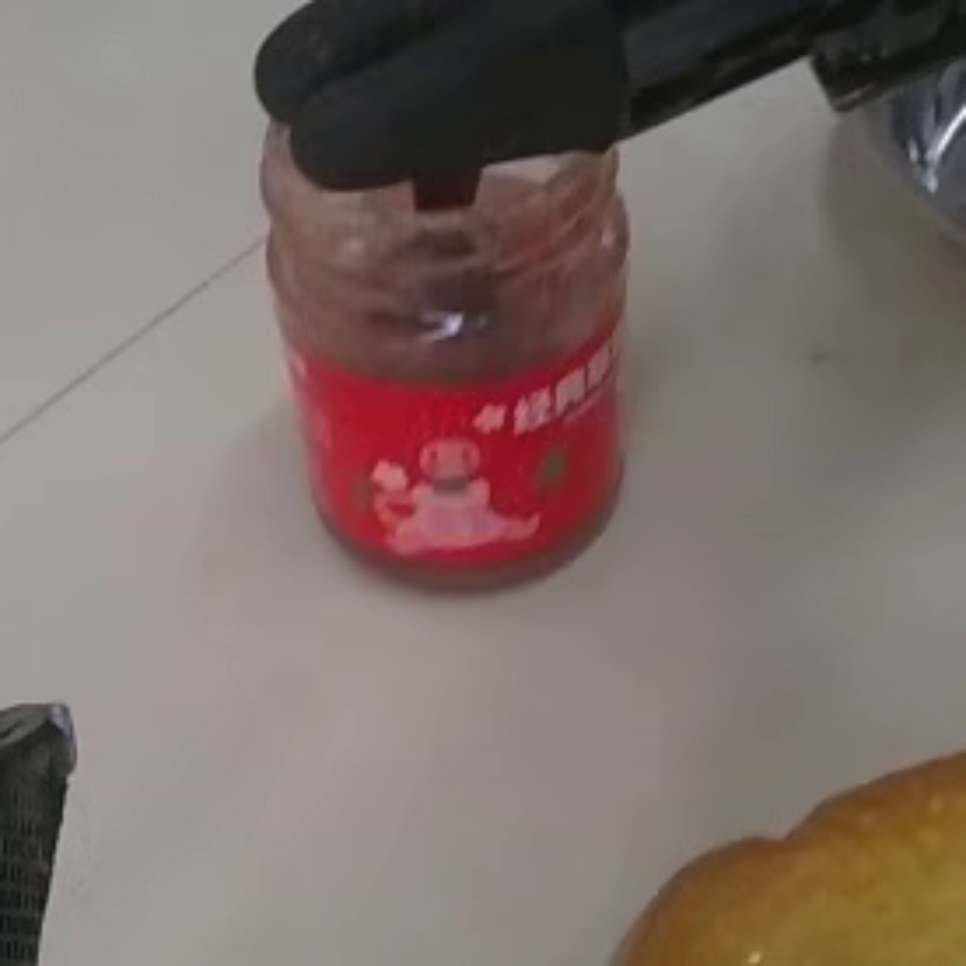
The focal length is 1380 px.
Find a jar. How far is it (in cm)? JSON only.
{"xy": [453, 334], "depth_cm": 19.8}
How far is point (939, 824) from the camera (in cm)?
18.9
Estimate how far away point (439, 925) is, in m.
0.21
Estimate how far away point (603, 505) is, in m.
0.24
